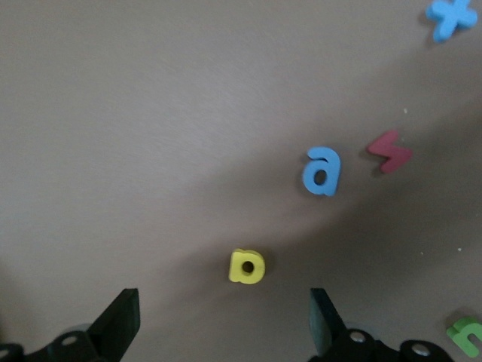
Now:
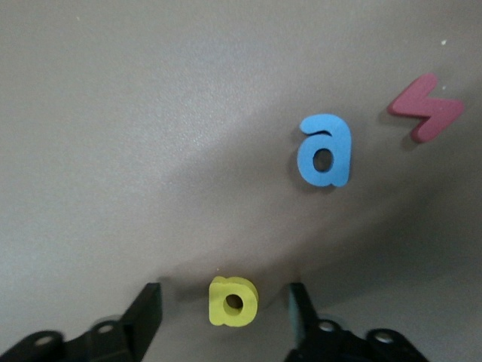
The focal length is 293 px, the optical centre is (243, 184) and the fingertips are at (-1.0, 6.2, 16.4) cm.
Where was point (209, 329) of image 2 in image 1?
[227, 285]
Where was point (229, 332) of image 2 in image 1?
[241, 288]
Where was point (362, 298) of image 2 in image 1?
[336, 271]
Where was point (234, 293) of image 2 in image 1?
[249, 261]
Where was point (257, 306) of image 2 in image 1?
[264, 271]
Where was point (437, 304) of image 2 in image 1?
[384, 280]
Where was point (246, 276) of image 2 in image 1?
[258, 249]
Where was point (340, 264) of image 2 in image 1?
[324, 247]
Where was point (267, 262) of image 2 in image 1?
[274, 241]
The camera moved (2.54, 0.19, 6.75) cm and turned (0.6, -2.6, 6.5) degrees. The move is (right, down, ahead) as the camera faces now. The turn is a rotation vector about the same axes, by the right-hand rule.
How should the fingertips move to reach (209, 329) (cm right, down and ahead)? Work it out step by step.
In image 1: (227, 285)
Lens distortion: small
Corrected for the turn = (227, 285) rotated by (-0.6, 2.6, -6.5) degrees = (252, 289)
Parallax in x = 252 − 209 = 43 px
Pixels from centre = 252 − 243 = 9 px
Depth = (focal length × move right − pixels from centre × move ahead) ÷ parallax = (293 × 2.54 − 9 × 6.75) ÷ 43 = (744.22 − 60.75) ÷ 43 = 683.47 ÷ 43 = 15.9 cm
Right of the camera = (x − centre x) × depth ÷ focal length = (209 − 243) × 15.9 ÷ 293 = -1.8 cm
Down from the camera = (y − centre y) × depth ÷ focal length = (329 − 184) × 15.9 ÷ 293 = 7.9 cm
From the fingertips = (right, down, depth) − fingertips = (-1.8, 7.9, 15.9) − (-1.0, 6.2, 16.4) = (-0.8, 1.7, -0.5) cm
If I closed now, would that point be between the fingertips? maybe
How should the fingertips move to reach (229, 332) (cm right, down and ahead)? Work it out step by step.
In image 1: (241, 288)
Lens distortion: small
Corrected for the turn = (241, 288) rotated by (-0.6, 2.6, -6.5) degrees = (266, 290)
Parallax in y = 290 − 332 = -42 px
Pixels from centre = 290 − 184 = 106 px
Depth = (focal length × move down − pixels from centre × move ahead) ÷ parallax = (293 × 0.19 − 106 × 6.75) ÷ (-42) = (55.67 − 715.5) ÷ (-42) = -659.83 ÷ (-42) = 15.7 cm
Right of the camera = (x − centre x) × depth ÷ focal length = (229 − 243) × 15.7 ÷ 293 = -0.8 cm
Down from the camera = (y − centre y) × depth ÷ focal length = (332 − 184) × 15.7 ÷ 293 = 7.9 cm
From the fingertips = (right, down, depth) − fingertips = (-0.8, 7.9, 15.7) − (-1.0, 6.2, 16.4) = (0.2, 1.7, -0.7) cm
If I closed now, would that point be between the fingertips? maybe
